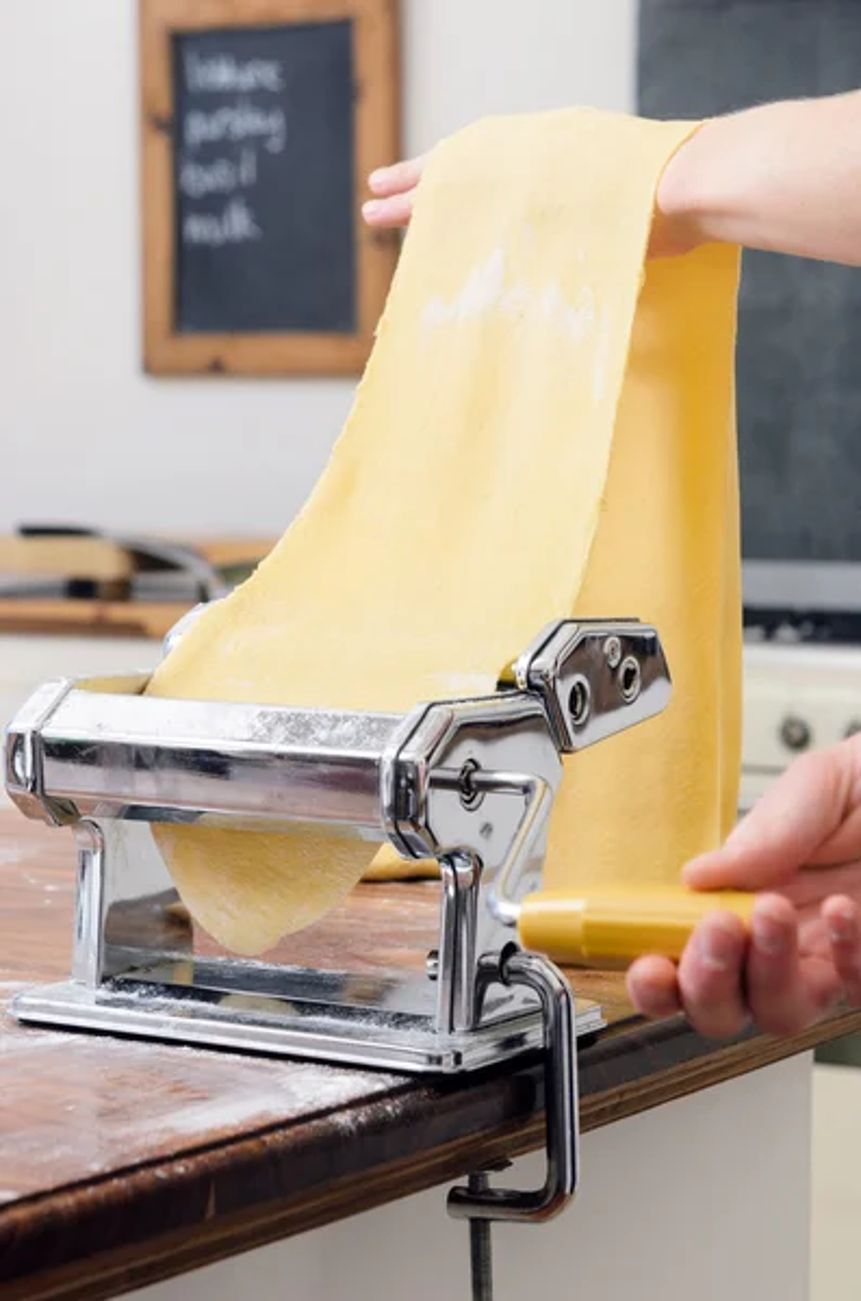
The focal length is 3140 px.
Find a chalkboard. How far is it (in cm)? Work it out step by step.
Position in the image: (265, 178)
Opposite edges: (265, 29), (265, 328)
Apparent size = 328 - 29 = 299 px
Actual size ~ 28.7 cm
Depth = focal length * actual size / apparent size = 3140 * 28.7 / 299 = 301.4 cm
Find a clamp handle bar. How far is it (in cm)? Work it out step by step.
Position in the image: (554, 1096)
Opposite edges: (528, 1221), (545, 959)
Apparent size = sqrt((545 - 528)**2 + (1221 - 959)**2) = 263 px
Actual size ~ 9.4 cm
Depth = focal length * actual size / apparent size = 3140 * 9.4 / 263 = 112.2 cm
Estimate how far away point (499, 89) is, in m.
2.878
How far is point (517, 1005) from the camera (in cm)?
115.9
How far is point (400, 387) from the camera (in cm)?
134.2
